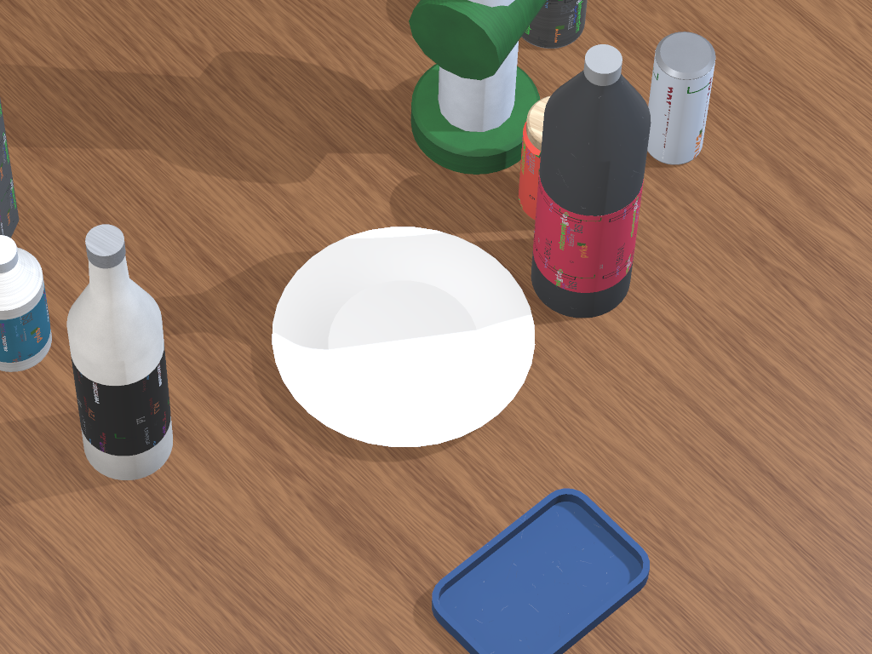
* **camera range to the tray @ (542, 580) (centimeters):** 263
* **range to the plate @ (403, 336) (centimeters):** 276
* **d(the tray @ (542, 580), the plate @ (403, 336)) (centimeters):** 27
* **the bottle @ (119, 365) → the point at (2, 290) length (centimeters):** 17
* **the bottle @ (119, 365) depth (centimeters):** 253
* **lens-to-point at (162, 434) distance (centimeters):** 265
* **the point at (550, 555) depth from viewpoint (centimeters):** 264
* **sensor-to-point at (2, 290) distance (centimeters):** 265
